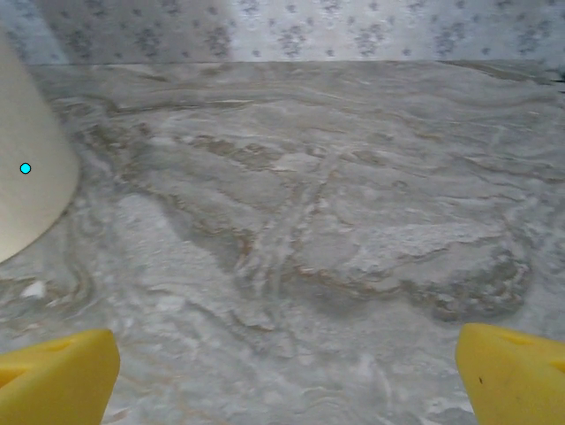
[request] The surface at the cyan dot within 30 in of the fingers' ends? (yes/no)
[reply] yes
